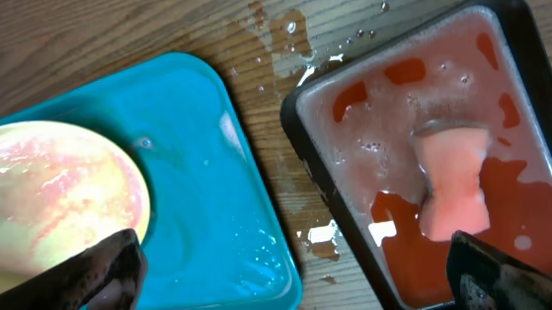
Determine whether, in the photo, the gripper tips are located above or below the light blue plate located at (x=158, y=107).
The gripper tips appear below the light blue plate located at (x=158, y=107) in the photo.
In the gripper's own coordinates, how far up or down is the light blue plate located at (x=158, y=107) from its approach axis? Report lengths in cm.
Move the gripper 4.1 centimetres down.
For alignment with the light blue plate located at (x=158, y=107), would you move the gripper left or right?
I'd say left.
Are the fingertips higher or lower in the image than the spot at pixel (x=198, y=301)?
The fingertips are higher in the image.
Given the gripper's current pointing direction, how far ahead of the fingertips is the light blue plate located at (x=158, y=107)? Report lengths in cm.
22.9 centimetres along the approach axis.
